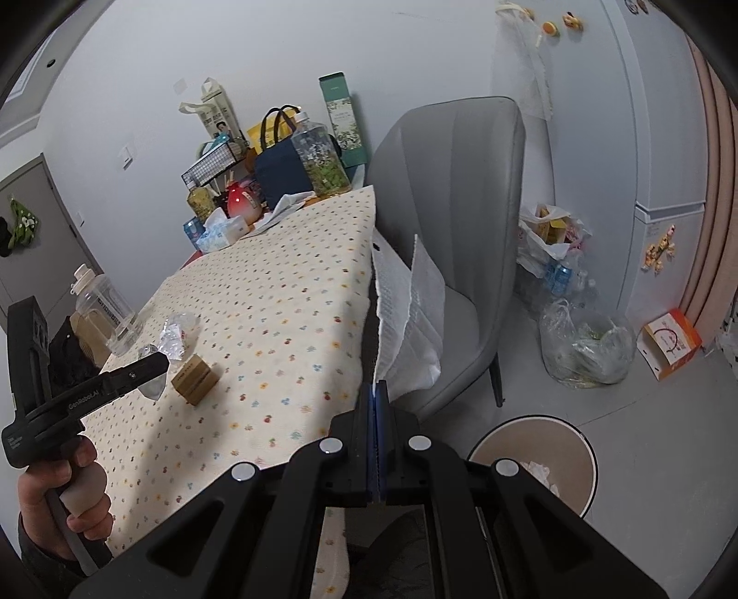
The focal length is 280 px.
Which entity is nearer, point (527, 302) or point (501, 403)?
point (501, 403)

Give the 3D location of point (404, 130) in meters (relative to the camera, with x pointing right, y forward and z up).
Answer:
(0.090, 0.606, 0.473)

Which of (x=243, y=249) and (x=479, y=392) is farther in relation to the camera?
(x=479, y=392)

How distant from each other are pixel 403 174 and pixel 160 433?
722 mm

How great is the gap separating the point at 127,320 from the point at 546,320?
1188mm

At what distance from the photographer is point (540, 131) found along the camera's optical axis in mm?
774

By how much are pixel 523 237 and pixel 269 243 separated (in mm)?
878

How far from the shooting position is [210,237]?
647mm

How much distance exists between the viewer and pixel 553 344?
31.01 inches

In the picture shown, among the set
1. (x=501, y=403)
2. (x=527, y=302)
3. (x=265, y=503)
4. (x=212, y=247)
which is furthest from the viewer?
(x=527, y=302)

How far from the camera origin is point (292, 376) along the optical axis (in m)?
0.243

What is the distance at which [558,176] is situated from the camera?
83.4cm

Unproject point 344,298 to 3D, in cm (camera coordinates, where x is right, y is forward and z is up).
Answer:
(-2.7, 31.5, 1.9)

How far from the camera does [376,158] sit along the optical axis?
26.64 inches

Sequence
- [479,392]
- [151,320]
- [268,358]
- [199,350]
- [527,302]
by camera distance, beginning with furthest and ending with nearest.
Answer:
[527,302], [479,392], [151,320], [199,350], [268,358]

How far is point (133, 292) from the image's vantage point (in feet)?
4.561

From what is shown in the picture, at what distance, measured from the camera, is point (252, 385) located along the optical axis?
250 mm

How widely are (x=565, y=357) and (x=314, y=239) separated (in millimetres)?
828

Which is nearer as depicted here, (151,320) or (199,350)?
(199,350)

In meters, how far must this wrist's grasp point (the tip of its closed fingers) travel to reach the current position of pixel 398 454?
0.052

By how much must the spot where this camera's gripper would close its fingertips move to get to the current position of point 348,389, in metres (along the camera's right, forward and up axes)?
(-0.020, 0.126, -0.032)

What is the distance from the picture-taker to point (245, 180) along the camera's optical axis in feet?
2.964

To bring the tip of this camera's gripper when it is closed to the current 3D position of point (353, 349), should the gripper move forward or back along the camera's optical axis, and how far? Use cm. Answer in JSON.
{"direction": "forward", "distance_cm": 15.5}

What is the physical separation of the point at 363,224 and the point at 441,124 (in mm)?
340

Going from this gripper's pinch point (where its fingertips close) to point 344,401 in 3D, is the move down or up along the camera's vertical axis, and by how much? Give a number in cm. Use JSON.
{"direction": "down", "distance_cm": 4.0}

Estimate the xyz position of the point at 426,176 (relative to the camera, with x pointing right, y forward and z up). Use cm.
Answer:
(13.8, 60.9, 33.2)

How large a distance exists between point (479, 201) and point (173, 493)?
2.057ft
